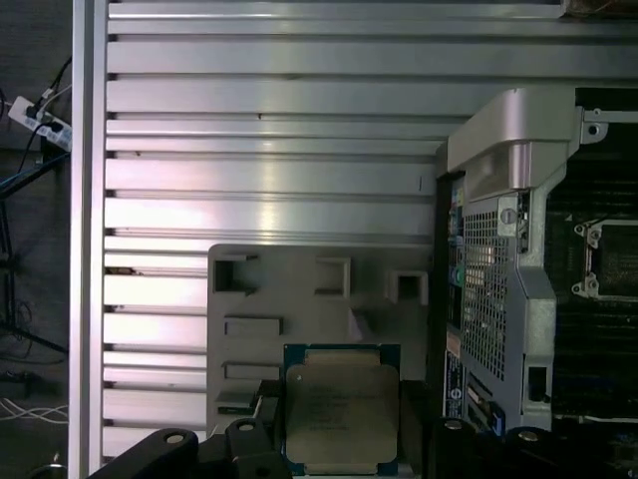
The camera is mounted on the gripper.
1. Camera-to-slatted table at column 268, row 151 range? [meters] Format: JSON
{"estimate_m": 0.396}
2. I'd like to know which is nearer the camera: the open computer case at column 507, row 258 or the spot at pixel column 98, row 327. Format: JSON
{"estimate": "open computer case at column 507, row 258"}
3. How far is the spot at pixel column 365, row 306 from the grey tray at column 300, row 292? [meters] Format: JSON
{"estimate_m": 0.065}
